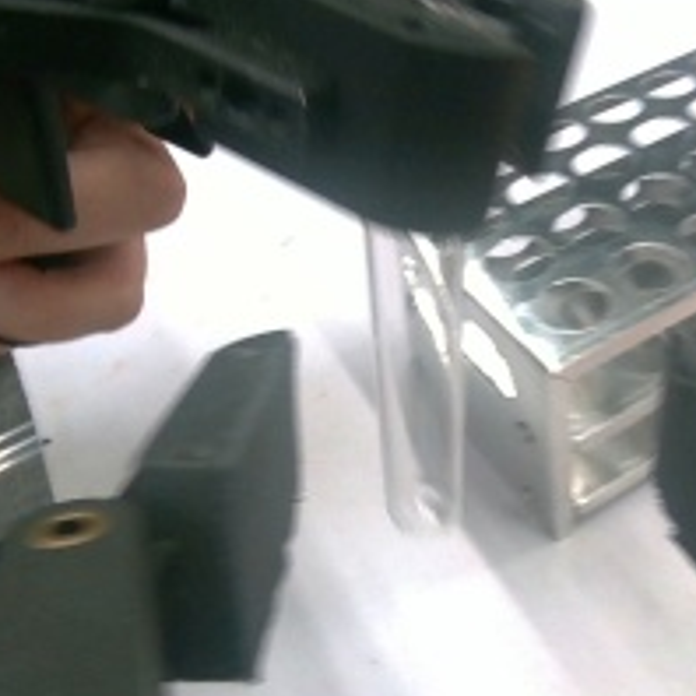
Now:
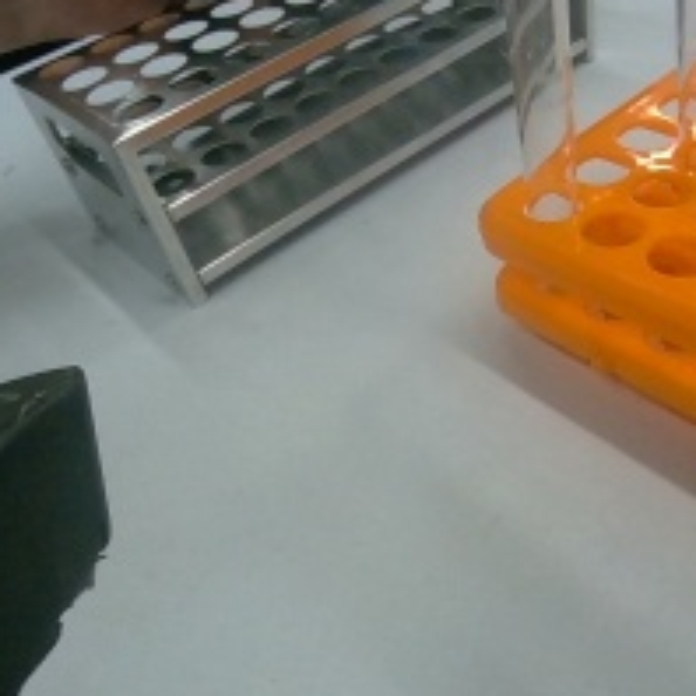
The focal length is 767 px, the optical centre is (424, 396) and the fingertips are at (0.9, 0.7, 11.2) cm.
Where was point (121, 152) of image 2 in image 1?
[551, 382]
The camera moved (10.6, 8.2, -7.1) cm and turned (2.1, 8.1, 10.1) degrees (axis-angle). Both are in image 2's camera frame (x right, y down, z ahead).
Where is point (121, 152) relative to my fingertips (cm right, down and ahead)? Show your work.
Match in image 1: (551, 382)
Lens distortion: small
Without the rotation = (551, 382) rotated by (-2.1, -8.1, -10.1) degrees = (440, 398)
Shift in x = 440 - 121 = 319 px
Pixels from centre = 440 - 424 = 16 px
Depth = (focal length × move right - pixels from centre × move ahead) / shift = (767 × 10.6 - 16 × (-7.1)) / 319 = (8130.2 - (-113.6)) / 319 = 8243.8 / 319 = 25.8 cm
Right of the camera = (x - centre x) × depth / focal length = (121 - 424) × 25.8 / 767 = -10.2 cm
Down from the camera = (y - centre y) × depth / focal length = (152 - 396) × 25.8 / 767 = -8.2 cm
Offset = (right, down, depth) - fingertips = (-10.2, -8.2, 25.8) - (0.9, 0.7, 11.2) = (-11.1, -8.9, 14.6) cm
Between the fingers? no
